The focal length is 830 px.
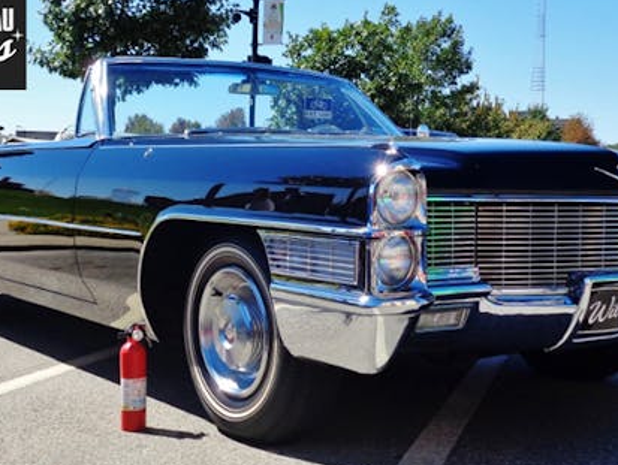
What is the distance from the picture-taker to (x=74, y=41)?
14.2 meters

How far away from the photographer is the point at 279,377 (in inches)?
121

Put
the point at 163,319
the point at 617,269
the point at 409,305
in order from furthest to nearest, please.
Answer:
1. the point at 163,319
2. the point at 617,269
3. the point at 409,305

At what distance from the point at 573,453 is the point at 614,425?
472 mm

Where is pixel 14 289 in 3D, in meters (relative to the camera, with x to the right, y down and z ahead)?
(-1.68, 0.32, 4.79)

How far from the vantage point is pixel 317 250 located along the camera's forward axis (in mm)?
2777

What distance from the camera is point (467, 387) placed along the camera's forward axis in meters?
4.13

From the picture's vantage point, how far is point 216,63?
464 centimetres

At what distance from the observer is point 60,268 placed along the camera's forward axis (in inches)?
166

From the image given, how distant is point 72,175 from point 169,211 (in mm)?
948

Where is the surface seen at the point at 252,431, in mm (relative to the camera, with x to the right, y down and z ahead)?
(-215, 755, 3212)

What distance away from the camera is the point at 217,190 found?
10.5 feet

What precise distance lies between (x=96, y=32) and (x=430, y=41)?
28.5 meters

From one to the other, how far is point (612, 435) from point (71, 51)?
1278cm

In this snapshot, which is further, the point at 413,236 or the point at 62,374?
the point at 62,374

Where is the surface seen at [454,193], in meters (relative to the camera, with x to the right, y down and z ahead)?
(0.50, -0.13, 2.83)

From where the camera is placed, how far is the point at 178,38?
572 inches

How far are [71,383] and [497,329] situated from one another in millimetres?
2310

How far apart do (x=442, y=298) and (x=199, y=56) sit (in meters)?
13.1

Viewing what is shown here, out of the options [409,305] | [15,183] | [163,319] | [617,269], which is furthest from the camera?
[15,183]

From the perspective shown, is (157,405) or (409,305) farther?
(157,405)

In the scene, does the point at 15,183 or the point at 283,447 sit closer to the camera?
the point at 283,447

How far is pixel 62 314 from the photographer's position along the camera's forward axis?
247 inches
